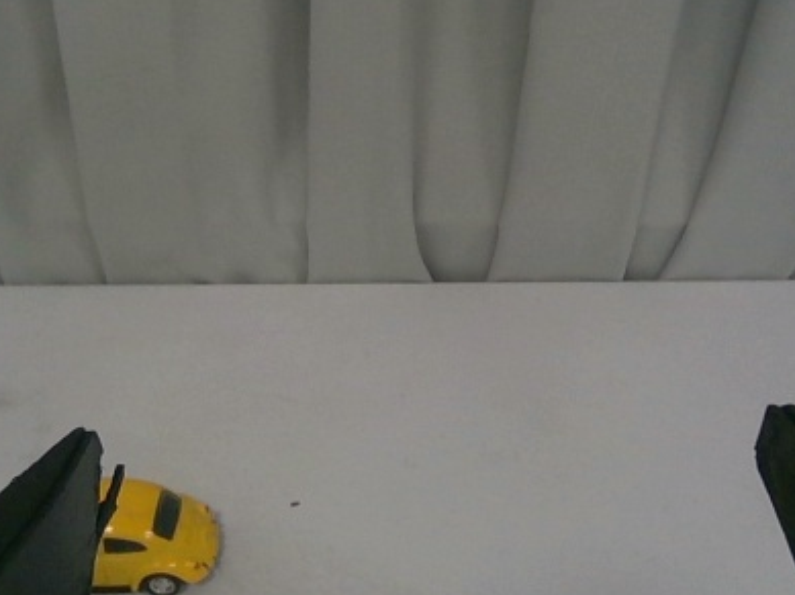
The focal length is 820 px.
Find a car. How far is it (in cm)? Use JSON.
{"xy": [160, 542], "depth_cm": 35.5}
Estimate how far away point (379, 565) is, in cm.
38.2
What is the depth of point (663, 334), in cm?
53.0
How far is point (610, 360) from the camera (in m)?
0.51
